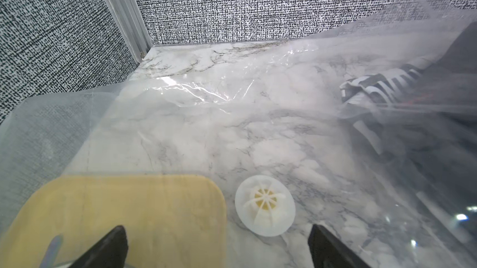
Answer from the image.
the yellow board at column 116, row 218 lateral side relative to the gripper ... left
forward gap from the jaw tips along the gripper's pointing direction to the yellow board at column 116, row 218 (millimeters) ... 65
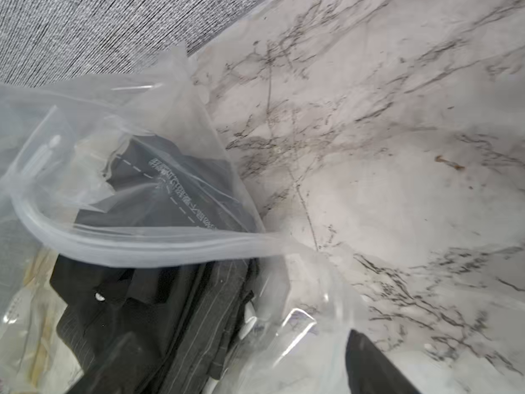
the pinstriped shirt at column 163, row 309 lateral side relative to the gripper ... left
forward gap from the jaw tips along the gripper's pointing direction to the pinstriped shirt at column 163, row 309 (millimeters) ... 112
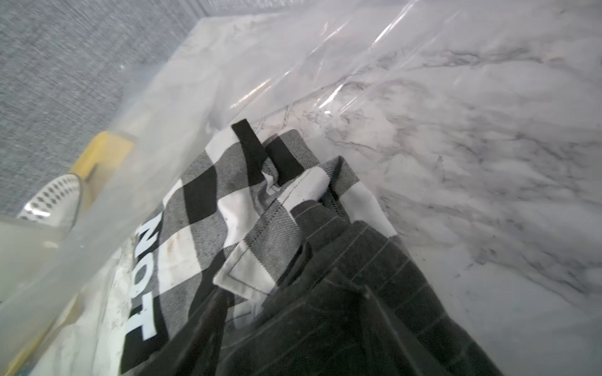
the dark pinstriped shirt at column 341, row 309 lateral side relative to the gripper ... right
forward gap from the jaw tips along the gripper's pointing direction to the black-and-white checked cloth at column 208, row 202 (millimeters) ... 85
